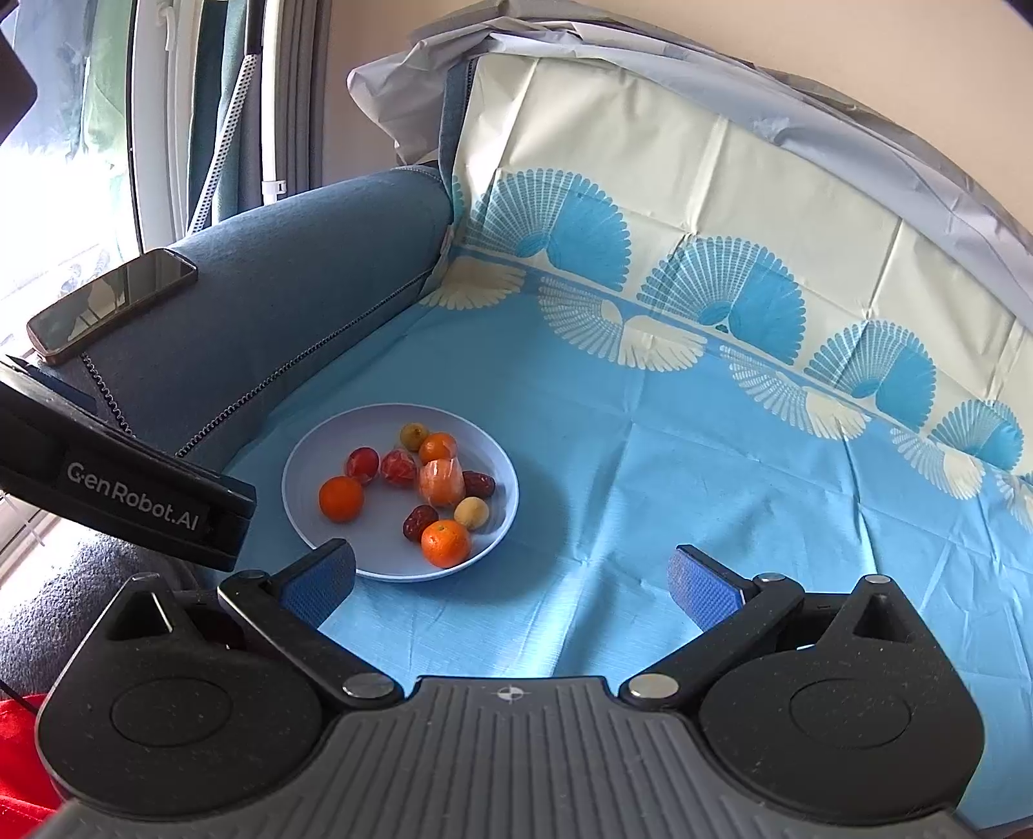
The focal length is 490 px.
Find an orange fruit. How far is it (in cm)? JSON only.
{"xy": [446, 540], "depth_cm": 34.8}
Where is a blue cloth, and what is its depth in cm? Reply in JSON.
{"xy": [633, 464], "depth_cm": 49.5}
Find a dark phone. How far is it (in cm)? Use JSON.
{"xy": [152, 272], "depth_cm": 32.2}
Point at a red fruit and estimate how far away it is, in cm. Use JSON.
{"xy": [363, 461], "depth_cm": 40.0}
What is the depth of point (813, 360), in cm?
67.0
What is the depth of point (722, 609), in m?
0.097
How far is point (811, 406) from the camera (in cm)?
63.6
